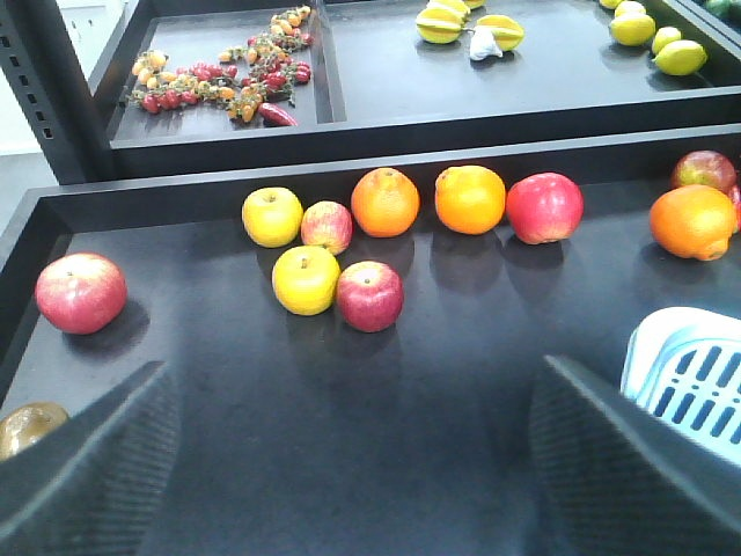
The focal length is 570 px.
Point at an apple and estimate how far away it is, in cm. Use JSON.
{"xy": [81, 289], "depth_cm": 63.0}
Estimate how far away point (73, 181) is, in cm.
79.3
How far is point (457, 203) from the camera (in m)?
0.731
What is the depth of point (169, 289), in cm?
72.5
